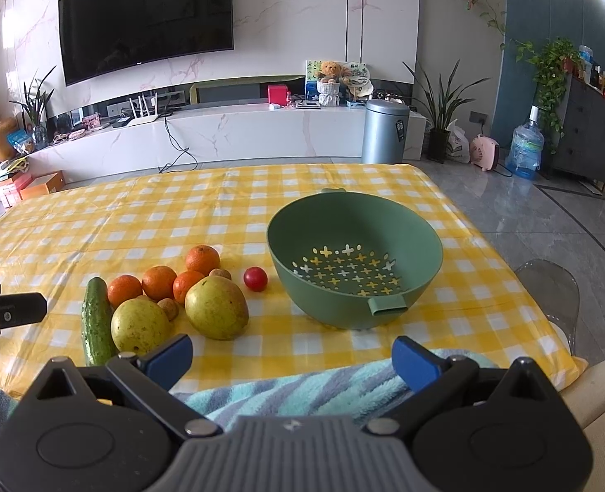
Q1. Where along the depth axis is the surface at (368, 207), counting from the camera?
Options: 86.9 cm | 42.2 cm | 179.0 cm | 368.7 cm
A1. 42.2 cm

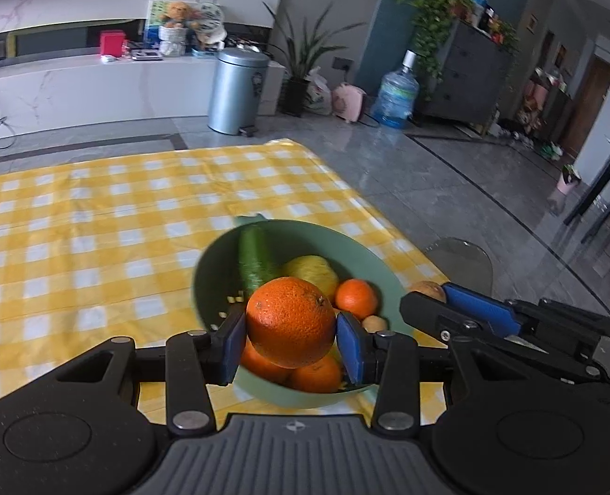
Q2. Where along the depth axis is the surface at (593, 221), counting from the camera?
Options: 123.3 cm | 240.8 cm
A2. 240.8 cm

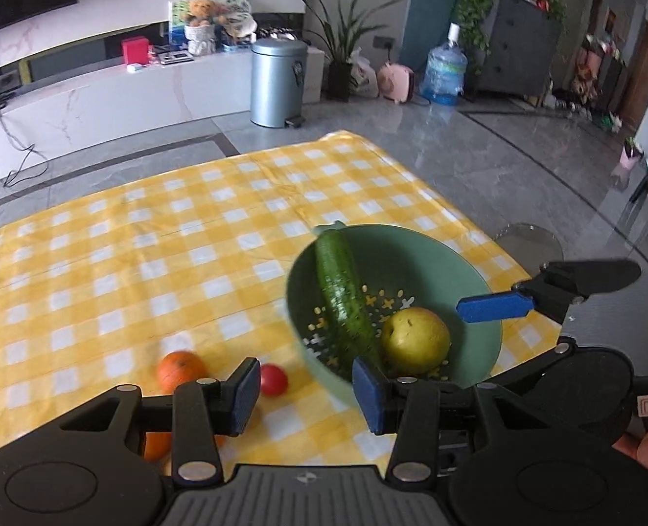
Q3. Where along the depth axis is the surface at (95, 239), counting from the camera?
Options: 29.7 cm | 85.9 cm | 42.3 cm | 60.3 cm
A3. 42.3 cm

